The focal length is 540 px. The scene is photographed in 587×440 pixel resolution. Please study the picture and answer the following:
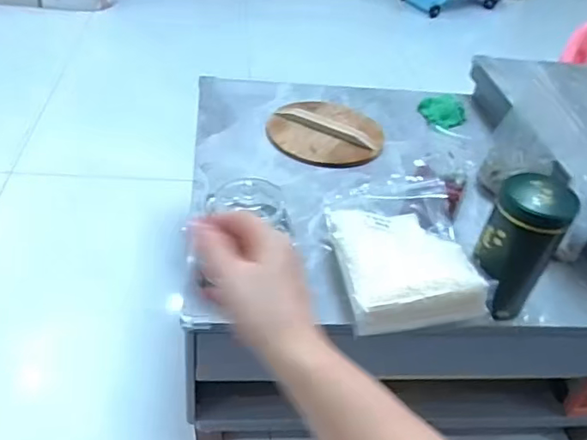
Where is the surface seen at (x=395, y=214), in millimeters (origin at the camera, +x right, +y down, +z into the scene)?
(172, -8, 926)

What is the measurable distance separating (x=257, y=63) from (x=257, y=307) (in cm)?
210.3

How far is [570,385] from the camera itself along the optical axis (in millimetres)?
1003

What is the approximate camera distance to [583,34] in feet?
4.83

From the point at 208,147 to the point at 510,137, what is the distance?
0.57m

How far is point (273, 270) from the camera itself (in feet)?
1.15

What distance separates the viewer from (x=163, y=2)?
260.2 cm

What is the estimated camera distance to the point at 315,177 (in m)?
1.03

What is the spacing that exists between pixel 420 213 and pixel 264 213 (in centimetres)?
29.9

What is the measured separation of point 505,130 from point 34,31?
6.723ft

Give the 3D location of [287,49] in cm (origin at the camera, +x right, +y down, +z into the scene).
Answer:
(-3.0, -75.9, 244.7)

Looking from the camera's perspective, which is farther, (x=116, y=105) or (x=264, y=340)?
(x=116, y=105)

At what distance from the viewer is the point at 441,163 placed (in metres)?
0.89

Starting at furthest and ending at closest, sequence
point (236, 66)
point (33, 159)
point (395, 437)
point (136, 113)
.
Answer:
point (236, 66) → point (136, 113) → point (33, 159) → point (395, 437)

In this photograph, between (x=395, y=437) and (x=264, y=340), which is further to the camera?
(x=264, y=340)

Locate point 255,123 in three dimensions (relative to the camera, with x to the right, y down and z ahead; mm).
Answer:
(-81, -203, 1146)

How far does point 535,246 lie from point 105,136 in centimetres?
145.5

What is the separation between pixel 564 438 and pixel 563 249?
0.54 m

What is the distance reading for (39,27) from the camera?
7.584ft

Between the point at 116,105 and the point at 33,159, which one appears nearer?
the point at 33,159

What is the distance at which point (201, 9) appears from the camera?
2638 millimetres

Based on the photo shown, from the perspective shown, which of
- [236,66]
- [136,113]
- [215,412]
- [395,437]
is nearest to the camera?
[395,437]

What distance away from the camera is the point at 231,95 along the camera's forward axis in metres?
1.23
